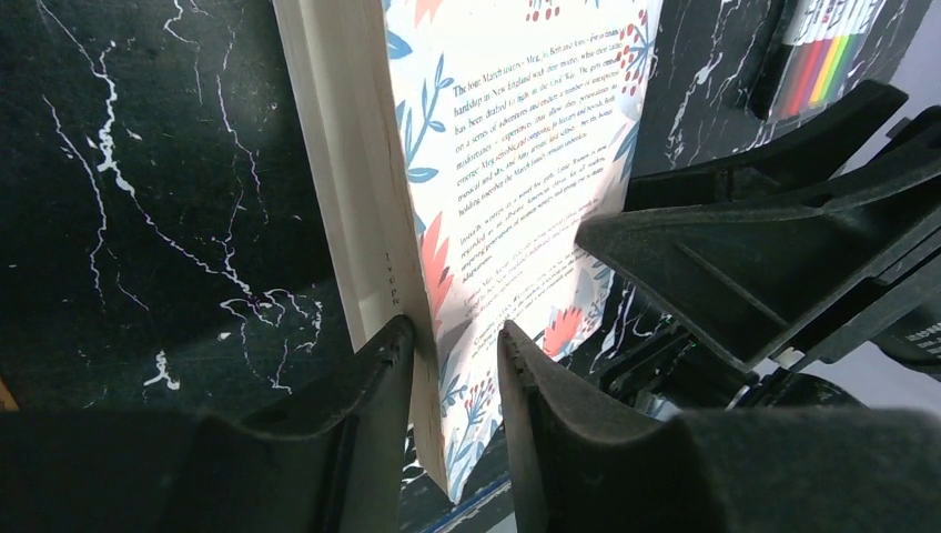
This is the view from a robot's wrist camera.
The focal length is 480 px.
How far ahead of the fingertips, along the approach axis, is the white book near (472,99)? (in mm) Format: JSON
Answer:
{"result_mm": 29}
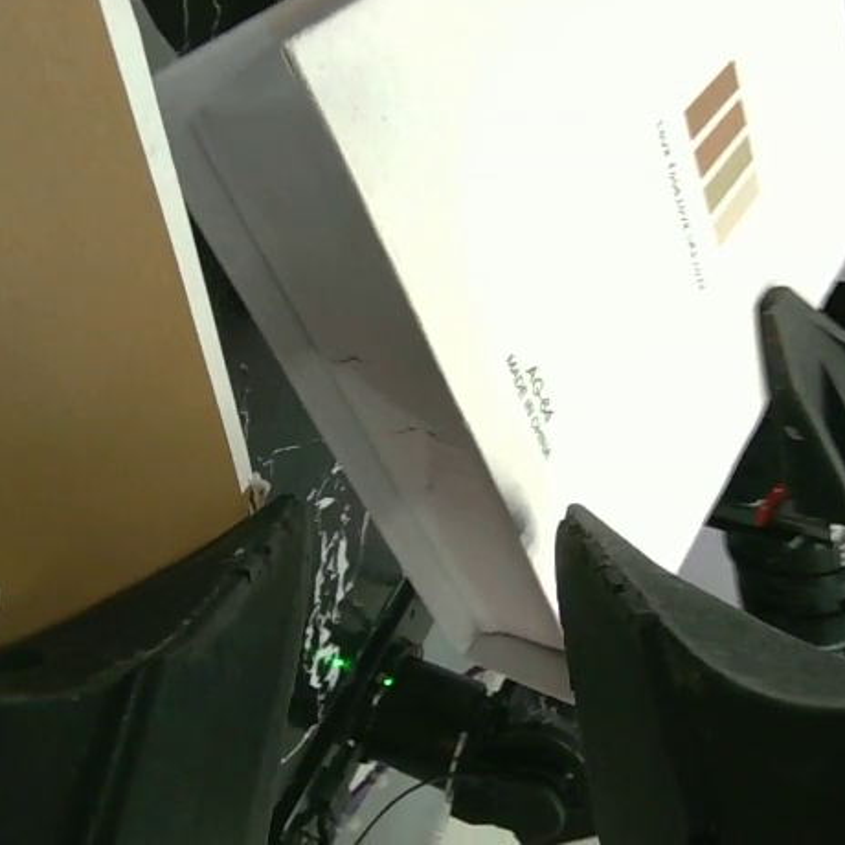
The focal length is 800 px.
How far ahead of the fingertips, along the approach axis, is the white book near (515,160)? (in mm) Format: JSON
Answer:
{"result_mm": 43}
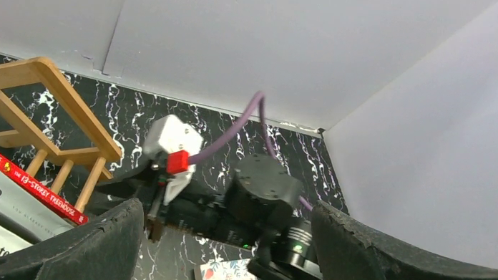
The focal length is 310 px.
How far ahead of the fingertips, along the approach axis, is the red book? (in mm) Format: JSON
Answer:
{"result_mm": 135}
